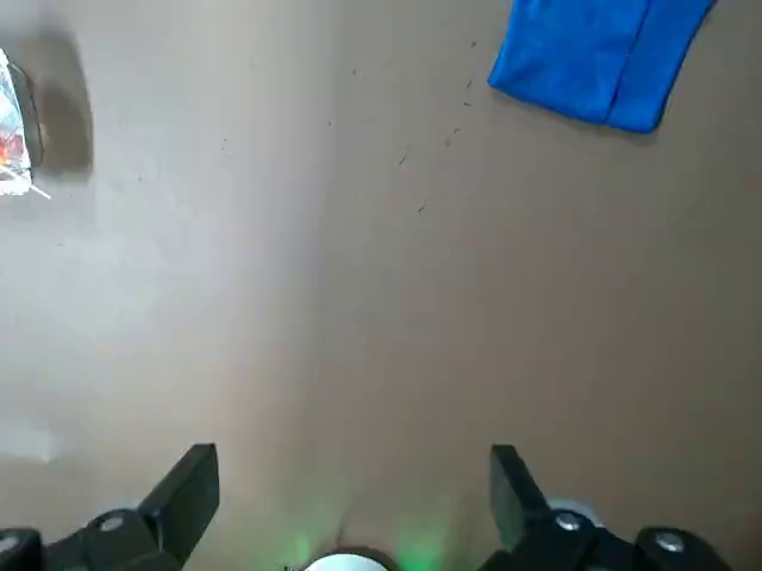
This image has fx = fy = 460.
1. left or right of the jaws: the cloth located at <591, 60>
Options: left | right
right
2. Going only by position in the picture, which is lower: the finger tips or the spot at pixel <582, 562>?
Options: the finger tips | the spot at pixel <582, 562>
the spot at pixel <582, 562>
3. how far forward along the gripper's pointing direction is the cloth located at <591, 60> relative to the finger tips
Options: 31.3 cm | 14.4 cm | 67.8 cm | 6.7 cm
31.3 cm
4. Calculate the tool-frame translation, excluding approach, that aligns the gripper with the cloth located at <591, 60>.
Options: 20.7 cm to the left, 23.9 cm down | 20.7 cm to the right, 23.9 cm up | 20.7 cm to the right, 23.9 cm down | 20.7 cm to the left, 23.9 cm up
20.7 cm to the right, 23.9 cm up
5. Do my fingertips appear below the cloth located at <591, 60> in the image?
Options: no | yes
yes
